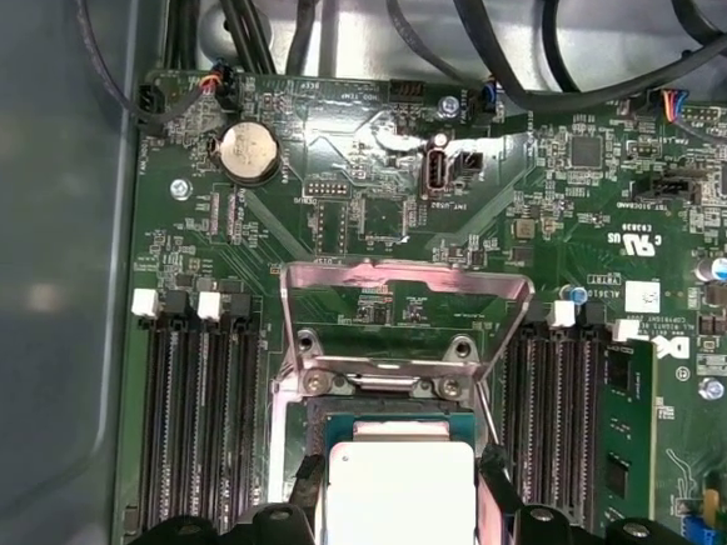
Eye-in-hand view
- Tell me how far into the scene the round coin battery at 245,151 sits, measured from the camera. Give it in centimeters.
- 17 cm.
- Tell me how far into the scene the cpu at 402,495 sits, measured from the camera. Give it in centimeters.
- 14 cm.
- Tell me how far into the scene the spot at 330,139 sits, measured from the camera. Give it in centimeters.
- 18 cm.
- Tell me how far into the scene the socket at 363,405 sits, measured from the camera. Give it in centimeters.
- 16 cm.
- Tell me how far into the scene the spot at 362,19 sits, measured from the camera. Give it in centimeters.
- 20 cm.
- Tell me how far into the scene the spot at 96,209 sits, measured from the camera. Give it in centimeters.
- 16 cm.
